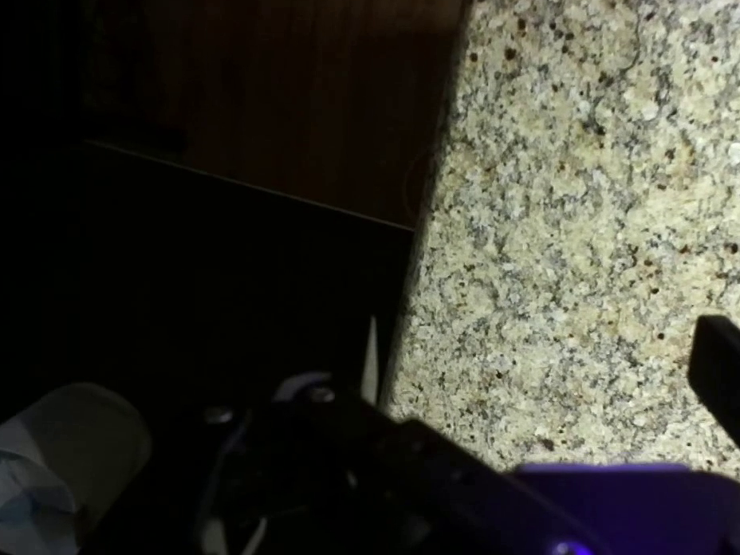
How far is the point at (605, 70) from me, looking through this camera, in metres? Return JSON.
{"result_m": 0.329}
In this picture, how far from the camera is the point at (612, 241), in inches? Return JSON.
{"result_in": 14.3}
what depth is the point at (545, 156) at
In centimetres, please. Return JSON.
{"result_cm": 35.7}
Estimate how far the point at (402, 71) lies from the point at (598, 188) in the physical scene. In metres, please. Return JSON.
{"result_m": 0.938}
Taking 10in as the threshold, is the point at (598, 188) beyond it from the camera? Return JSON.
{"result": true}
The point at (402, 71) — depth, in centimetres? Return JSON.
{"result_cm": 121.2}
